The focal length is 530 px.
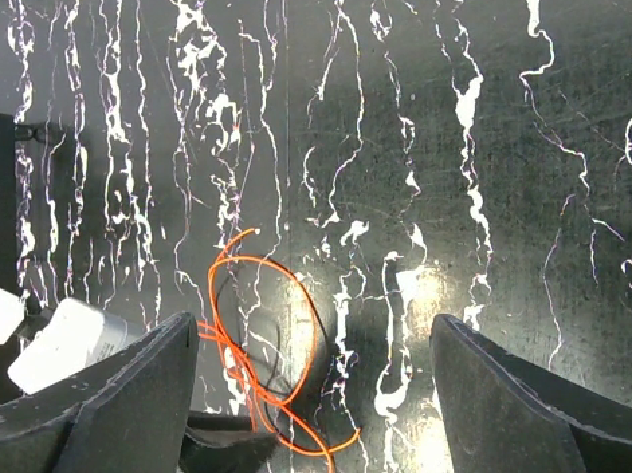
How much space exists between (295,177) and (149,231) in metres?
0.159

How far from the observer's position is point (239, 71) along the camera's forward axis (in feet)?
1.282

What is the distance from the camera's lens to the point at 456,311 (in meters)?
0.299

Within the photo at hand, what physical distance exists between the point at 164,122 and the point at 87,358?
0.258 meters

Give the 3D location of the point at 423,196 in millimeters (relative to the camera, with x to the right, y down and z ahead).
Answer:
(63, -24, 310)

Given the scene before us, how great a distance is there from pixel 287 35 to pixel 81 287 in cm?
31.4

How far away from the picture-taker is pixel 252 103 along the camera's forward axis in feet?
1.260

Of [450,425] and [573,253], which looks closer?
[450,425]

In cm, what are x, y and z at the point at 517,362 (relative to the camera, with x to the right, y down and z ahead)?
(4.0, 2.5, 10.4)

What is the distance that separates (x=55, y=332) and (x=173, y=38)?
288mm

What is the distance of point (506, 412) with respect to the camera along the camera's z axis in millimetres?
89

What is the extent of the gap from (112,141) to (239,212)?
0.168 metres

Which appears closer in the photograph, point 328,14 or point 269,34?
point 328,14

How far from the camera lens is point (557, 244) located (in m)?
0.269

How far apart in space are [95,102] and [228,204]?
19.5 cm

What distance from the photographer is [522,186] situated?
27.9 cm

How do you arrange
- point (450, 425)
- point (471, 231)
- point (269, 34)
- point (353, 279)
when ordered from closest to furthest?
point (450, 425) → point (471, 231) → point (353, 279) → point (269, 34)

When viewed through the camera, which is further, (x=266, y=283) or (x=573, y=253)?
(x=266, y=283)

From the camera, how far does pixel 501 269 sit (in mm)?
285

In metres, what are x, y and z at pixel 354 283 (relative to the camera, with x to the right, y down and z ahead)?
(0.025, 0.030, 0.337)

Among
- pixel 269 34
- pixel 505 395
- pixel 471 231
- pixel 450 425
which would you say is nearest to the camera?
pixel 505 395

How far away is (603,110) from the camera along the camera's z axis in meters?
0.258

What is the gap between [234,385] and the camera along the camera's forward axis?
0.396 meters
